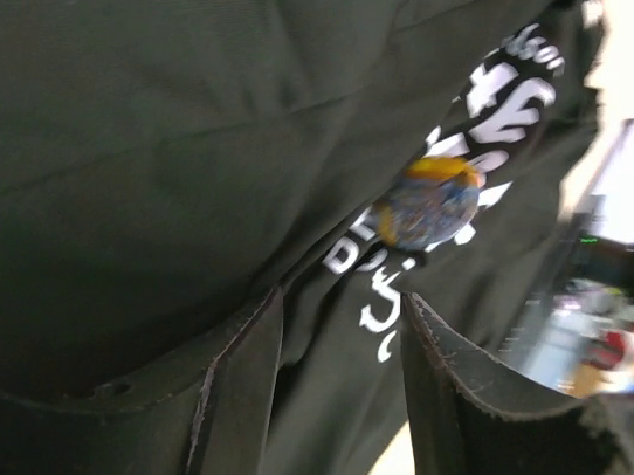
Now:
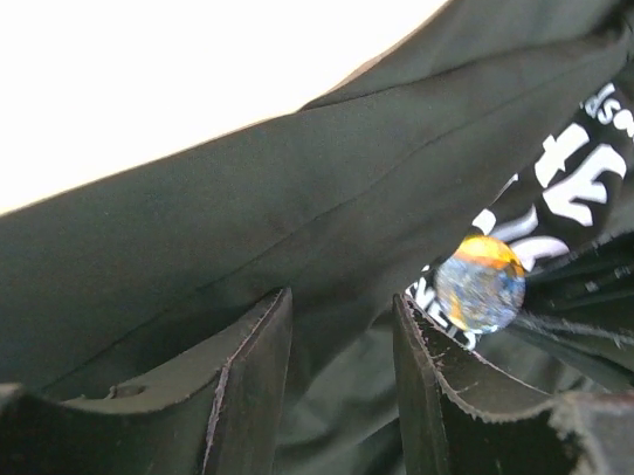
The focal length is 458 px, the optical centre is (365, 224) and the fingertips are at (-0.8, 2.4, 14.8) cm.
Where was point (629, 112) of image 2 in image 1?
[555, 48]
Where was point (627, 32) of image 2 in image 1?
out of view
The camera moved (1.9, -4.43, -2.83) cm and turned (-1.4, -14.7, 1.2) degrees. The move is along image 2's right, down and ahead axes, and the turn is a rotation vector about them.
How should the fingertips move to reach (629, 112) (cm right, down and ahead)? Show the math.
In image 1: (555, 48)
Lens distortion: small
With the camera's turn undone = (555, 48) rotated by (1.4, 14.7, -1.2) degrees = (711, 0)
Parallax in y = 0 - 112 = -112 px
Pixels from centre = 0 - 224 = -224 px
Depth = (focal length * move down - pixels from centre * move ahead) / parallax = (458 * (-4.43) - (-224) * (-2.83)) / (-112) = (-2028.94 - 633.92) / (-112) = -2662.86 / (-112) = 23.8 cm
Right of the camera ~ 13.9 cm
Down from the camera ~ -5.9 cm
From the fingertips = (right, down, depth) - fingertips = (13.9, -5.9, 23.8) - (-0.8, 2.4, 14.8) = (14.7, -8.3, 9.0) cm
Between the fingers? no
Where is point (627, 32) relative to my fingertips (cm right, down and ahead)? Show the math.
In image 1: out of view, so can't triangulate
Depth ~ 22.2 cm
Right of the camera ~ 12.9 cm
Down from the camera ~ -9.5 cm
From the fingertips = (right, down, depth) - fingertips = (12.9, -9.5, 22.2) - (-0.8, 2.4, 14.8) = (13.7, -11.9, 7.4) cm
Between the fingers? no
